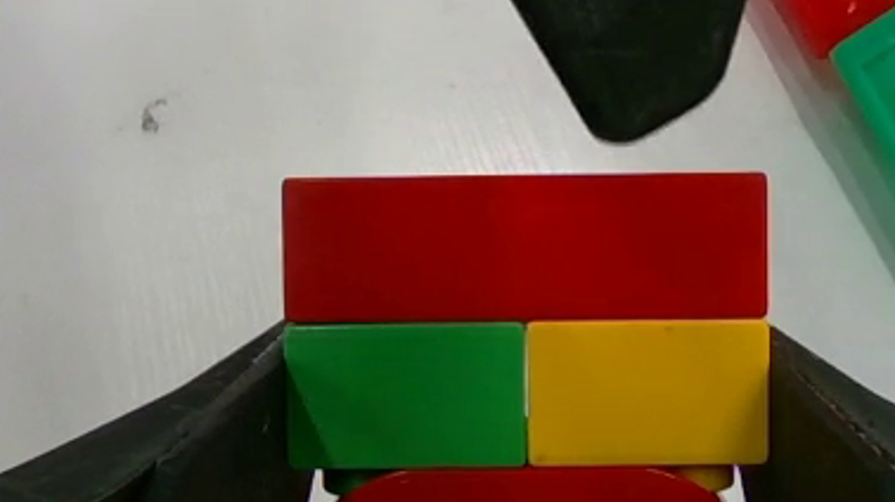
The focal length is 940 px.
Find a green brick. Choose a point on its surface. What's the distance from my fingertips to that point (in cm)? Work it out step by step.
Where the fingertips would meet: at (524, 340), depth ≈ 14.9 cm
Green brick: at (387, 396), depth ≈ 12.1 cm
Ahead = object depth − fingertip depth = 12.1 − 14.9 = -2.8 cm
Right of the fingertips ≈ -1.8 cm
Down from the fingertips ≈ 0.3 cm
Total distance = √(ahead² + right² + down²) = √((-2.8)² + (-1.8)² + 0.3²) = 3.3 cm
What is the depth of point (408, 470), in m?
0.121
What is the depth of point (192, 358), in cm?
35.0
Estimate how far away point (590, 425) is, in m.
0.121
